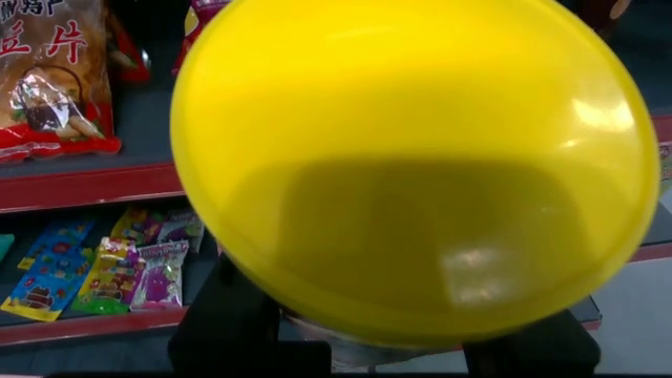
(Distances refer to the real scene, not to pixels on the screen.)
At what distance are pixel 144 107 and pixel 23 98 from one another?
0.380ft

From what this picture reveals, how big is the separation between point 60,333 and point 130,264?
174 millimetres

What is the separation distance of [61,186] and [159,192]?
108 mm

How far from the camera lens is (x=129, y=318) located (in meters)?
0.673

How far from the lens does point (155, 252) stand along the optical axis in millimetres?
724

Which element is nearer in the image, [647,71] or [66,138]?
[66,138]

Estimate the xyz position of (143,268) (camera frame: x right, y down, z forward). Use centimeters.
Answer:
(-40.3, 15.5, 70.9)

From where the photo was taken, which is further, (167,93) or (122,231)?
(122,231)

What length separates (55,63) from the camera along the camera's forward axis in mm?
376

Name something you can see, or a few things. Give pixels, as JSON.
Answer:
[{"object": "yellow-lidded can", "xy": [415, 158]}]

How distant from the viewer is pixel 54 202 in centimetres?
37.9

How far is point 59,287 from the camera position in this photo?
2.283 feet

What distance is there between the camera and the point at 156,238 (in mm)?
765

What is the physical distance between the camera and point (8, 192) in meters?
0.376

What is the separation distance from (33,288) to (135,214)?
0.233 meters

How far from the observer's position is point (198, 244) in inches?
29.77

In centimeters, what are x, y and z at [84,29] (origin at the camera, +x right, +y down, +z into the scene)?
(-29.5, -19.0, 39.6)

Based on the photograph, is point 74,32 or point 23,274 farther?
point 23,274
